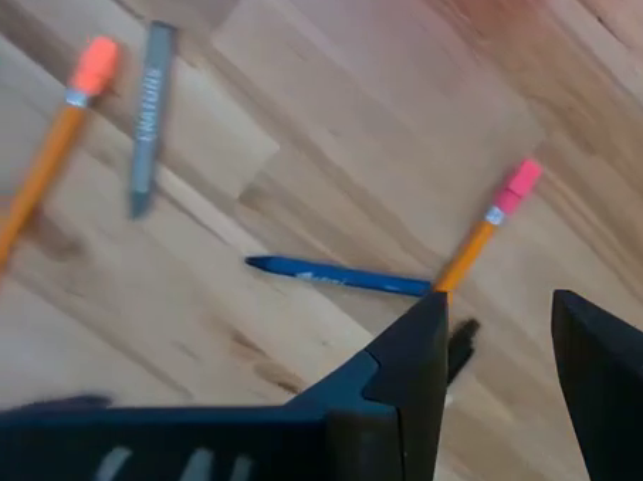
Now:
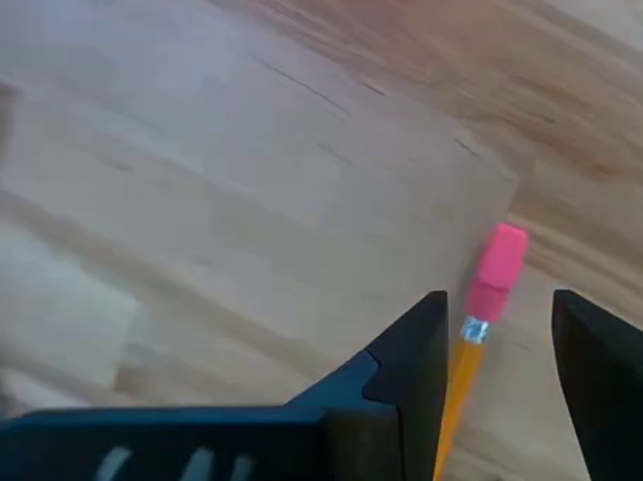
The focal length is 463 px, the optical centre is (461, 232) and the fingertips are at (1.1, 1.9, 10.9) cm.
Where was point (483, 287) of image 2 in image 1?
[507, 191]
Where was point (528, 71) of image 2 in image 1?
[567, 78]
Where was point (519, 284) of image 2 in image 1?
[530, 201]
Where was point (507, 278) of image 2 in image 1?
[523, 190]
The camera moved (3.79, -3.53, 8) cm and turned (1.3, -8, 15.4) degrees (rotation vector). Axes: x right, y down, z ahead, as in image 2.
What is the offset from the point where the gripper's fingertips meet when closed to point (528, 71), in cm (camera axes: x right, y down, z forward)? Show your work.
Match in image 1: (567, 78)
Lens distortion: small
With the camera's turn undone = (567, 78) rotated by (-1.3, 8, -15.4) degrees = (590, 52)
Shift in x = 590 - 528 = 62 px
Pixels from centre = 590 - 461 = 129 px
Depth = (focal length × move right - pixels from centre × move ahead) / shift = (463 × 3.79 - 129 × 8) / 62 = (1754.77 - 1032) / 62 = 722.77 / 62 = 11.7 cm
Right of the camera = (x - centre x) × depth / focal length = (528 - 461) × 11.7 / 463 = 1.7 cm
Down from the camera = (y - centre y) × depth / focal length = (71 - 232) × 11.7 / 463 = -4.1 cm
From the fingertips = (right, down, depth) - fingertips = (1.7, -4.1, 11.7) - (1.1, 1.9, 10.9) = (0.6, -6.0, 0.8) cm
Between the fingers? no
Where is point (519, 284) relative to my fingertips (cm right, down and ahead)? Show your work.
Match in image 1: (530, 201)
Lens distortion: small
With the camera's turn undone = (530, 201) rotated by (-1.3, 8, -15.4) degrees = (587, 184)
Shift in y = 184 - 284 = -100 px
Pixels from centre = 184 - 232 = -48 px
Depth = (focal length × move down - pixels from centre × move ahead) / shift = (463 × (-3.53) - (-48) × 8) / (-100) = (-1634.39 - (-384)) / (-100) = -1250.39 / (-100) = 12.5 cm
Right of the camera = (x - centre x) × depth / focal length = (519 - 461) × 12.5 / 463 = 1.6 cm
Down from the camera = (y - centre y) × depth / focal length = (284 - 232) × 12.5 / 463 = 1.4 cm
From the fingertips = (right, down, depth) - fingertips = (1.6, 1.4, 12.5) - (1.1, 1.9, 10.9) = (0.5, -0.5, 1.6) cm
Between the fingers? no
